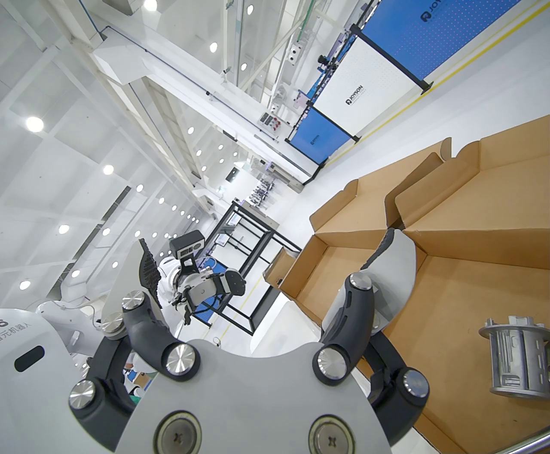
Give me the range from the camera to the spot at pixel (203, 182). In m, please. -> 5.104 meters
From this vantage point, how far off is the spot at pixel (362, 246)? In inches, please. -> 20.1 inches
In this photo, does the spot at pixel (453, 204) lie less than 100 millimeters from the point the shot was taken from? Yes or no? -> no
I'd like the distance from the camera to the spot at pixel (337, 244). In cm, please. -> 61.0 centimeters
